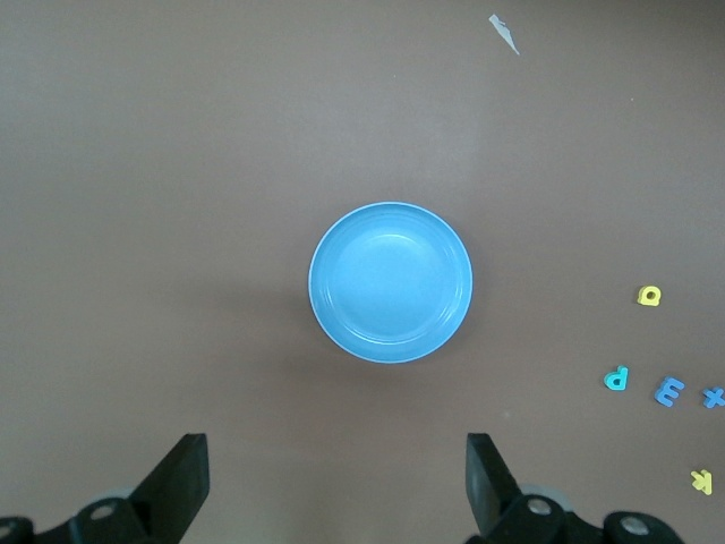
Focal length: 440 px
1. Starting from the current fingertip position, how should the arm move in the gripper frame to reach the blue plate at (391,277)? In meters, please.
right by 0.041 metres, up by 0.028 metres, forward by 0.385 metres
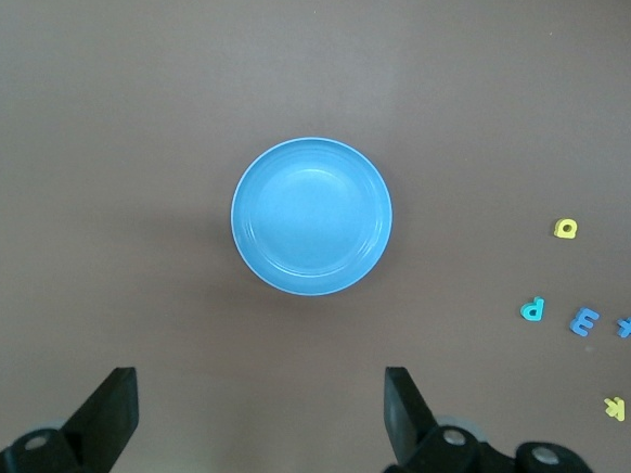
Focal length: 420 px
2. Starting from the current fingertip position, how should the arm move in the gripper frame to reach the blue plate at (310,202)? In meters, please.
right by 0.037 metres, up by 0.049 metres, forward by 0.371 metres
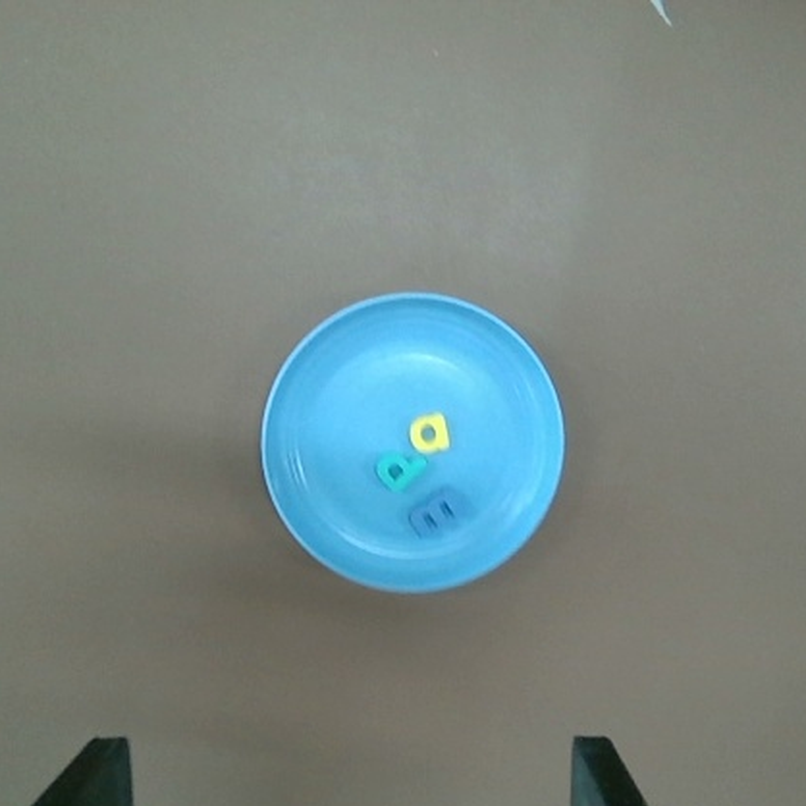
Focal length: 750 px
3. Starting from the current fingertip position, how should the arm move in the gripper frame to reach the blue plate at (402,506)? In meters, please.
right by 0.010 metres, up by 0.008 metres, forward by 0.351 metres
